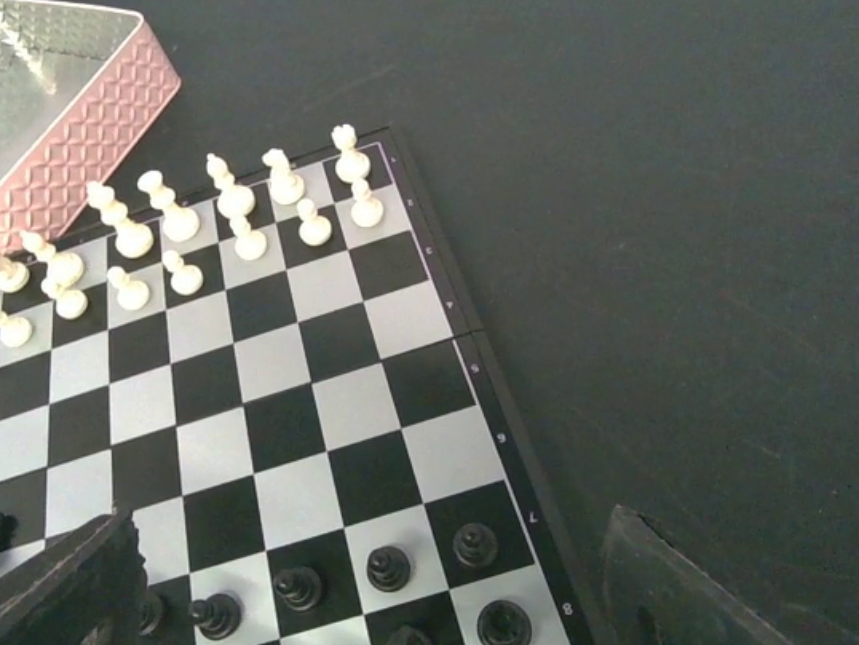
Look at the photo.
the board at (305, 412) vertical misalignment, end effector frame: down 7.4cm
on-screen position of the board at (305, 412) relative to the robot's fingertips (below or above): above
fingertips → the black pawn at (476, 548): 13.4cm
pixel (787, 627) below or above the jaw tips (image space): below
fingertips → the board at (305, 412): 17.0cm
